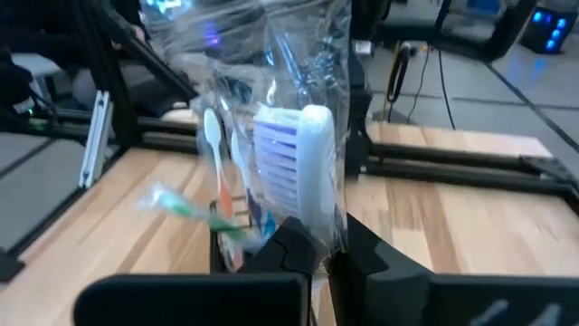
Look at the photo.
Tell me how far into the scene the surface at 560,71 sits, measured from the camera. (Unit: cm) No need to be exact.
About 327 centimetres.
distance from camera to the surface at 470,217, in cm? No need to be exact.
Roughly 42 centimetres.
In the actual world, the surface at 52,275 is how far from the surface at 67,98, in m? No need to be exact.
About 1.17 metres.
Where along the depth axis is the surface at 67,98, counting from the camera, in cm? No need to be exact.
Around 121 centimetres.
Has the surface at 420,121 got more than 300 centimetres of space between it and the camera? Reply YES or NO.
NO
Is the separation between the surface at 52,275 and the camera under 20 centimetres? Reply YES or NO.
NO
